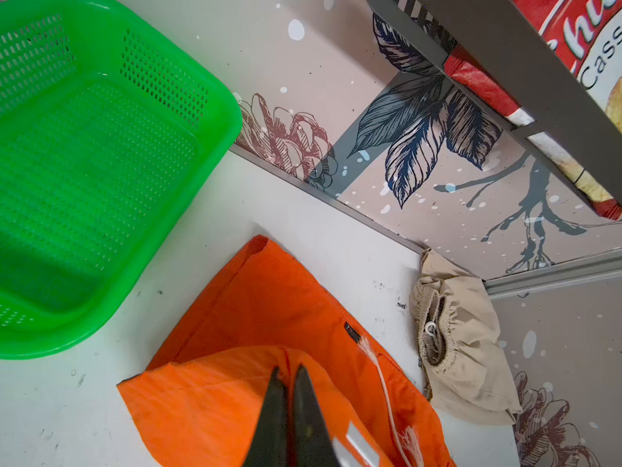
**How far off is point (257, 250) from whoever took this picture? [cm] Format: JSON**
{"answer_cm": 41.9}

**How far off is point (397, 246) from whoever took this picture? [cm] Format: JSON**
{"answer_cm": 63.7}

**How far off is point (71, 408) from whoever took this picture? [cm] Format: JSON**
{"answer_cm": 24.5}

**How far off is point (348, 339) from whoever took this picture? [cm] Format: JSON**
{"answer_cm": 46.2}

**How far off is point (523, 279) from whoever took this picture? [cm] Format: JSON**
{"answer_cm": 76.7}

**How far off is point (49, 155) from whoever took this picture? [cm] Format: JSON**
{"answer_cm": 29.9}

